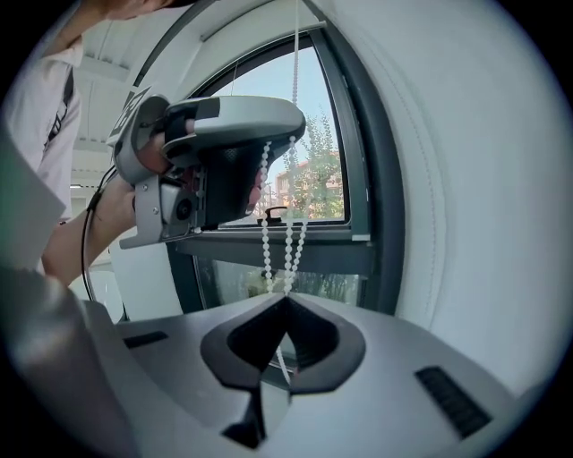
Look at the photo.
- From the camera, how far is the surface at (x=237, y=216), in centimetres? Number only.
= 13.8
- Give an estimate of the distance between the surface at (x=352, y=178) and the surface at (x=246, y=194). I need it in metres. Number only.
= 0.192
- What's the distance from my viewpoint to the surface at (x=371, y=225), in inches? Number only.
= 8.7
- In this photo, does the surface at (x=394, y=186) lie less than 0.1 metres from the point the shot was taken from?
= Nope.
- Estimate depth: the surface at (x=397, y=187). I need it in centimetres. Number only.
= 16.5
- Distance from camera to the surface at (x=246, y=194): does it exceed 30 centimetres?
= Nope.
